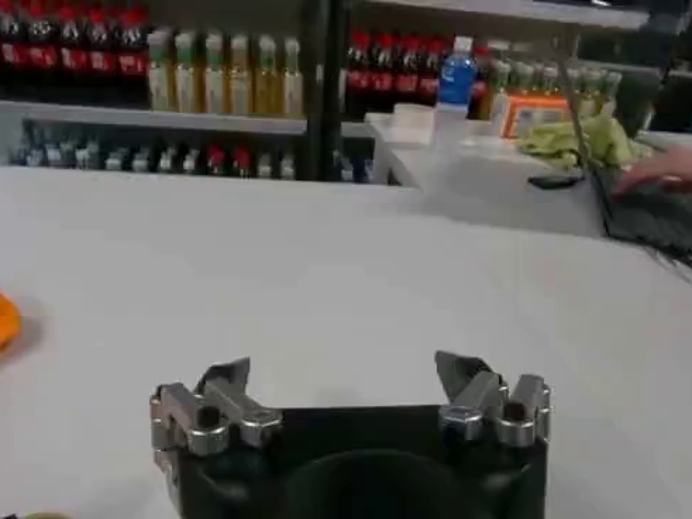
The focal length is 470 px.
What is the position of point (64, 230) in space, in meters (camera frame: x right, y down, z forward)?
(-0.292, -0.030, 0.473)

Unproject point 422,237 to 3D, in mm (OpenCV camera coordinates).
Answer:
(88, -25, 543)

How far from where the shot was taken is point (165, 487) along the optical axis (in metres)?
0.232

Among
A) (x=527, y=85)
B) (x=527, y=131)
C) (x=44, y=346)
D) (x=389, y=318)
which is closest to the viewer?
(x=44, y=346)

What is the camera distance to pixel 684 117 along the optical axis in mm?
2398

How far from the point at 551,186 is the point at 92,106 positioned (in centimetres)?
115.0

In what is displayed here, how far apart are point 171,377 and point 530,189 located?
64.2 cm

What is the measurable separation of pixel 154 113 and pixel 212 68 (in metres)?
0.199

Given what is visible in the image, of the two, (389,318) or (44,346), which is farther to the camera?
(389,318)

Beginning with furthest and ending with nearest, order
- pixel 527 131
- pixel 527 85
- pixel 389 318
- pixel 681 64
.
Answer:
pixel 681 64 → pixel 527 85 → pixel 527 131 → pixel 389 318

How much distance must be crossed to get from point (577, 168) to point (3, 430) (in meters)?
0.949

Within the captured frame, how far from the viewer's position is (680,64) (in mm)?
2267

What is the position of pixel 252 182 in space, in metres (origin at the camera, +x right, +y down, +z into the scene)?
(-0.130, -0.107, 0.650)

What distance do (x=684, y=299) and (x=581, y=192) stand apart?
0.343 metres

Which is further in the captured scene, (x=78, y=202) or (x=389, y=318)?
(x=78, y=202)

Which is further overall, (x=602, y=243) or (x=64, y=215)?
(x=602, y=243)

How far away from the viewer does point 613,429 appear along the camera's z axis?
11.83 inches

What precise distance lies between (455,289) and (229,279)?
210mm

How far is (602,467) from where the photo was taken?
0.890 feet

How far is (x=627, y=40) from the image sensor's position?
1.481 meters

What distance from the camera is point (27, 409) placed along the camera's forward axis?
0.873 feet

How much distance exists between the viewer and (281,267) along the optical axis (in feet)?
1.470

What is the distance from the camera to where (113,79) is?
1.245 meters
